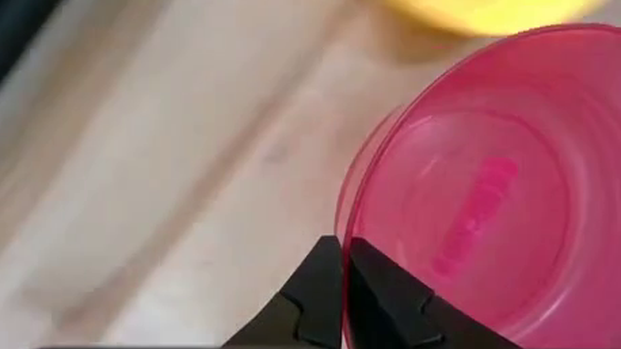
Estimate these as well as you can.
Taking the spot at (518, 283) as the reference, how far behind it is the spot at (252, 217) in depth?
(a) 61 millimetres
(b) 89 millimetres
-> (a)
Please tell me the depth of the spot at (442, 217) as seen from the camera.
(a) 193 millimetres
(b) 273 millimetres
(c) 97 millimetres
(d) 137 millimetres
-> (d)
Guess how far the spot at (464, 120) is from the lens.
(a) 267 millimetres
(b) 132 millimetres
-> (b)
How much more distant than the spot at (454, 327) is the spot at (389, 193)?
(a) 69 millimetres
(b) 35 millimetres
-> (a)
Along the viewing direction, how far away is the spot at (595, 6)?
(a) 211 millimetres
(b) 346 millimetres
-> (a)
Distance, the spot at (442, 217) to the spot at (389, 193)?
(a) 33 millimetres
(b) 19 millimetres
-> (b)
Report the point-to-point distance between the spot at (595, 6) and the spot at (252, 217).
(a) 191 millimetres
(b) 90 millimetres
(c) 404 millimetres
(d) 42 millimetres
-> (a)
